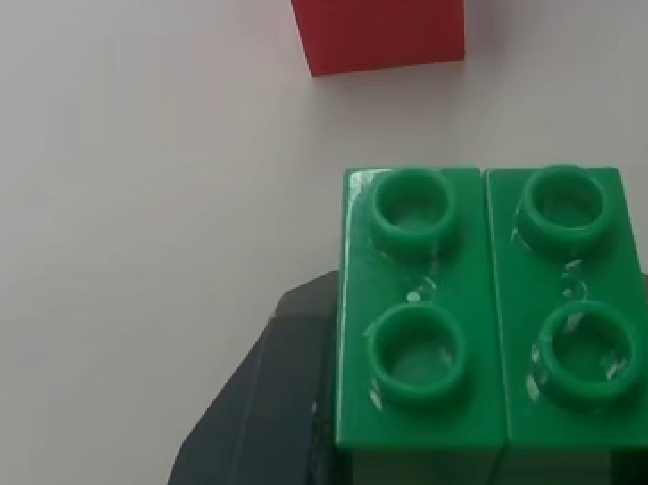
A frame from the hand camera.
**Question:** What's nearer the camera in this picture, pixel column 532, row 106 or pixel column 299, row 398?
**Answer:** pixel column 299, row 398

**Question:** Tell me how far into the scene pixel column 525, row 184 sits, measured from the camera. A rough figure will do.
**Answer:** 3 inches

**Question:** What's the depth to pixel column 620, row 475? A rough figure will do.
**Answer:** 3 inches

